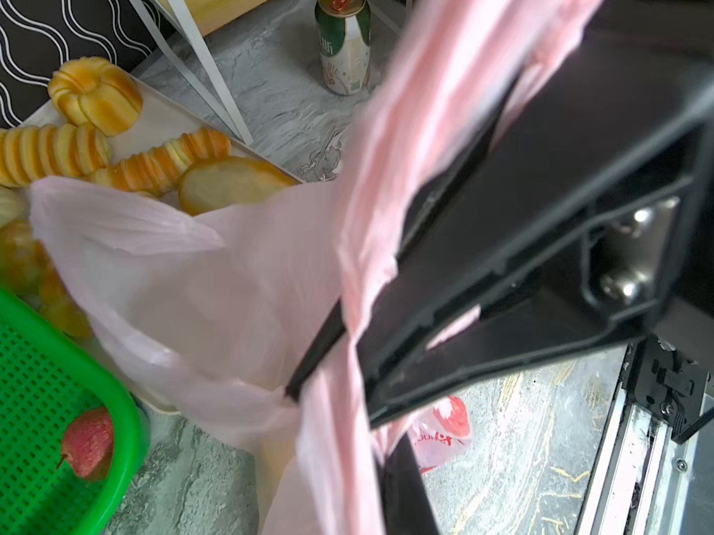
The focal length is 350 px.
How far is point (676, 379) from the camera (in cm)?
37.8
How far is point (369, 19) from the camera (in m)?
0.414
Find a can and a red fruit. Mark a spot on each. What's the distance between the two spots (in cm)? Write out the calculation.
Can: pixel (340, 8), depth ≈ 39.2 cm
Red fruit: pixel (89, 437), depth ≈ 29.0 cm
Offset in the image plane ≈ 44.1 cm
Depth offset = 39.2 - 29.0 = 10.2 cm
Straight-line distance = sqrt(offset in the image plane^2 + depth offset^2) = sqrt(44.1^2 + 10.2^2) = 45.3 cm
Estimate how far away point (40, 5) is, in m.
0.394
